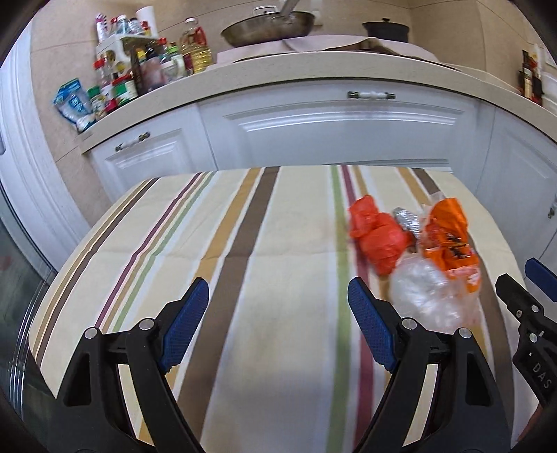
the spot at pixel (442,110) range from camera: 400 mm
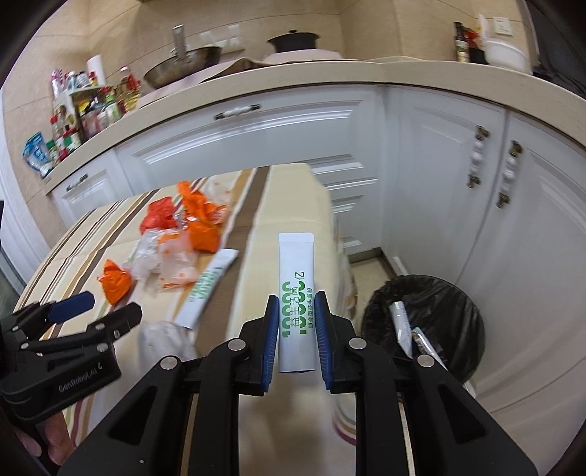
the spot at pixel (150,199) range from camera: 432 mm
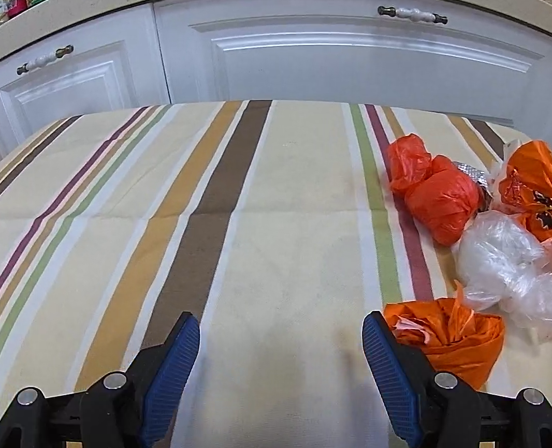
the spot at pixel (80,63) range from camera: 404 mm
